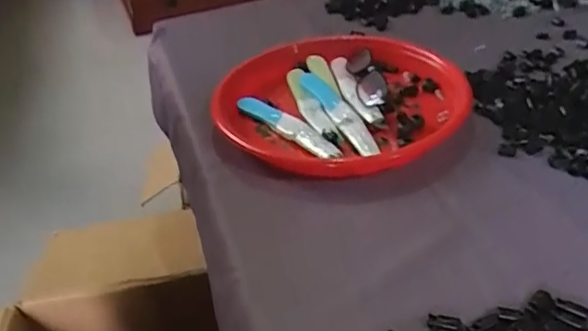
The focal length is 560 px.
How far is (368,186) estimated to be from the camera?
47.5cm

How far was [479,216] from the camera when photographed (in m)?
0.439

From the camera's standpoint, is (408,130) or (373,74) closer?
(408,130)

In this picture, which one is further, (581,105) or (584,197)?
(581,105)

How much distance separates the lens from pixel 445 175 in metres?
0.477

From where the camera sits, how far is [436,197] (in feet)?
1.482

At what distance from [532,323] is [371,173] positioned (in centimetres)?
18.5

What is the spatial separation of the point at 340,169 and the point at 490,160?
0.447 feet

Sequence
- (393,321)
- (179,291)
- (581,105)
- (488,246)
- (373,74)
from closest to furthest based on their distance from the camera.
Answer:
1. (393,321)
2. (488,246)
3. (581,105)
4. (373,74)
5. (179,291)

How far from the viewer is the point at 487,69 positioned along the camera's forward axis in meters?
0.632

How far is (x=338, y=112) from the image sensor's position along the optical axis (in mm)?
557

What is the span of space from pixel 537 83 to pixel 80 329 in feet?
2.112

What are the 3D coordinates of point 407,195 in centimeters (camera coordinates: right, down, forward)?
(9.3, 2.5, 45.9)

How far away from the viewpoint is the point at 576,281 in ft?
1.256

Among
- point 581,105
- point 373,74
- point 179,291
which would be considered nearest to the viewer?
point 581,105

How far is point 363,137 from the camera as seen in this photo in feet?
1.722

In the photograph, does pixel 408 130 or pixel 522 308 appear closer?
pixel 522 308

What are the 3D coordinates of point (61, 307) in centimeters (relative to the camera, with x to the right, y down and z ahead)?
(-30.0, 18.3, 71.8)

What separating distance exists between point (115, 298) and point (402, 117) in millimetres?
446

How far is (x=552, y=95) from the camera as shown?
0.535 metres

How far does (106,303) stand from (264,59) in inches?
15.07

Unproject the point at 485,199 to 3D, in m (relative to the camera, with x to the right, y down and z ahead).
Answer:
(0.156, 0.028, 0.453)

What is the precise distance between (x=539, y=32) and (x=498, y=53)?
81 millimetres
